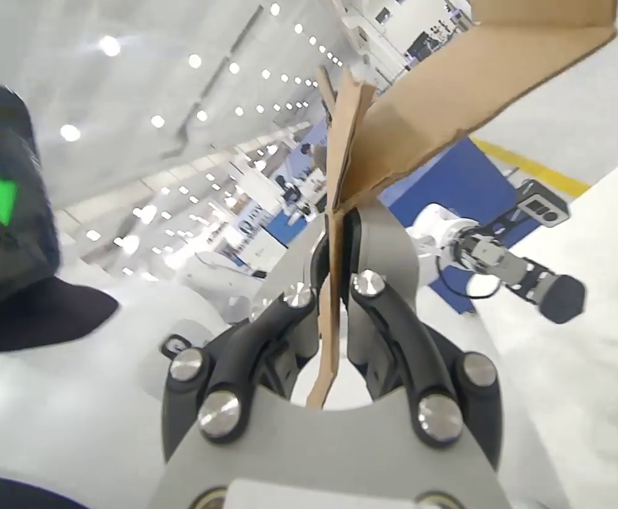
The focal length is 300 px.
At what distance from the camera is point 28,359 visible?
280 mm

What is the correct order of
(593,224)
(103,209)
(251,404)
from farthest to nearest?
(103,209), (593,224), (251,404)

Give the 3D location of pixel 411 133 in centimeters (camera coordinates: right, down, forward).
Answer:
(3.6, -4.1, 9.6)

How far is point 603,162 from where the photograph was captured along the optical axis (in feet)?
5.39

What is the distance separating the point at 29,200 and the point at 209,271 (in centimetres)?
29.3

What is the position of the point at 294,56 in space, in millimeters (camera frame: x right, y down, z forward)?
(-287, -4419, 6220)

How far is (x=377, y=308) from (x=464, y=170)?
141.7 centimetres

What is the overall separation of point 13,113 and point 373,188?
0.39 metres

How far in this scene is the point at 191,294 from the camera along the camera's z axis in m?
0.43

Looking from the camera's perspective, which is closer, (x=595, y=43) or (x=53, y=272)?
(x=595, y=43)

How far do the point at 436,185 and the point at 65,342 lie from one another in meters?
1.36

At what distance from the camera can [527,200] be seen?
0.36 meters

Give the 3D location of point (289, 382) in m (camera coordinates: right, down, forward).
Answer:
(-0.005, 0.036, 0.089)

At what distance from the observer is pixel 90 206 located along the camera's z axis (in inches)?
199.18

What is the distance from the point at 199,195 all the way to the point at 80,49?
3.40m

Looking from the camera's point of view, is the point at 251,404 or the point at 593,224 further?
the point at 593,224

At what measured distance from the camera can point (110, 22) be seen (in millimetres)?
3229

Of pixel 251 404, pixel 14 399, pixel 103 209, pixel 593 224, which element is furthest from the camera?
pixel 103 209

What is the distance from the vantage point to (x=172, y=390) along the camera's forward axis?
0.242 ft

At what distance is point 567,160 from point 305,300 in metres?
2.68

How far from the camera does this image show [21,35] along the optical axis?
8.743ft

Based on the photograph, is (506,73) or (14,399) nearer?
(506,73)

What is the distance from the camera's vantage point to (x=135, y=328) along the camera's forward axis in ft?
1.09
